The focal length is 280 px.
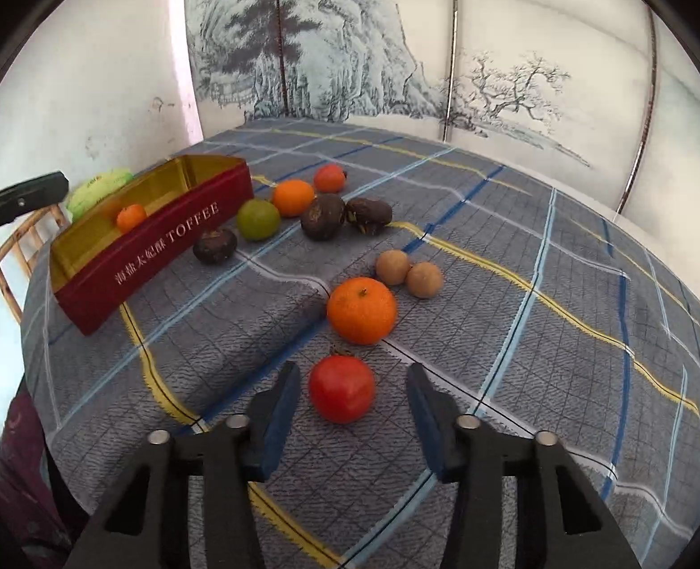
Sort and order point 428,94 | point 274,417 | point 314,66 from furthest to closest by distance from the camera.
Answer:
point 314,66 > point 428,94 > point 274,417

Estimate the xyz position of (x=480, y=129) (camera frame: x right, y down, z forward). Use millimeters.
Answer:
(315, -382, 540)

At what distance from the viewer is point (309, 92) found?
672mm

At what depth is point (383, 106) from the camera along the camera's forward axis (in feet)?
2.038

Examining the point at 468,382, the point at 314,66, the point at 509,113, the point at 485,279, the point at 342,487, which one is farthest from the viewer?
the point at 314,66

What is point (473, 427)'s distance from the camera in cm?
6.8

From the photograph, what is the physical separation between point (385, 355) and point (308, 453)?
0.068 meters

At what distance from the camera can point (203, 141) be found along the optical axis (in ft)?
1.893

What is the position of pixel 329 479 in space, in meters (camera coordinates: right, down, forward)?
(-0.009, 0.087, 0.101)

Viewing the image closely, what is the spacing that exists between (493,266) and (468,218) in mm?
75

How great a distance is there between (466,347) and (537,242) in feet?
0.559

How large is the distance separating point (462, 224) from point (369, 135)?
351 millimetres

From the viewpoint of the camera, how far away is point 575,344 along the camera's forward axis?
14.6cm

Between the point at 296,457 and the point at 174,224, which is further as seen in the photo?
the point at 174,224

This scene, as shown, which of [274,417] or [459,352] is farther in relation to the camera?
[459,352]

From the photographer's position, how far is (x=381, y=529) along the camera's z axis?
83 mm

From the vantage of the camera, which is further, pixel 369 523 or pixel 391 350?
pixel 391 350

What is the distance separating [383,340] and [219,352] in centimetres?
9.1

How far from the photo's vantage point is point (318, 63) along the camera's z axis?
592 mm

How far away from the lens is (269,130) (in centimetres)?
57.5

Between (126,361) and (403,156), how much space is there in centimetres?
42.8

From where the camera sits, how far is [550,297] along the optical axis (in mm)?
180

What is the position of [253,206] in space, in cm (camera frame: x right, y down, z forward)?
(-7.9, -6.5, 21.2)
